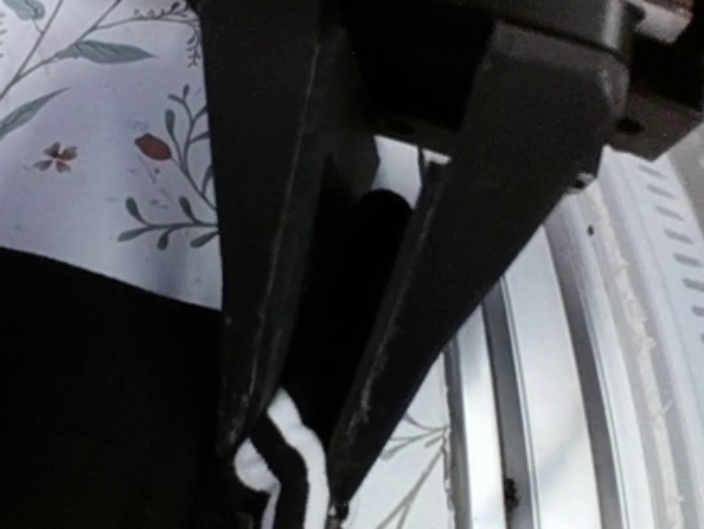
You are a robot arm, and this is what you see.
pixel (607, 514) z distance from camera: 5.0 inches
direct distance pixel (191, 39)–pixel (19, 42): 2.2 inches
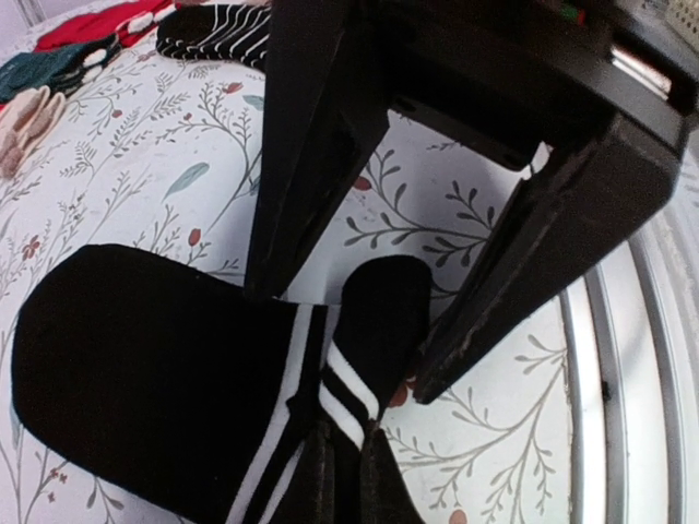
pixel (149, 300) z distance from camera: 4.6 inches
direct distance pixel (69, 35)–pixel (350, 85): 16.6 inches
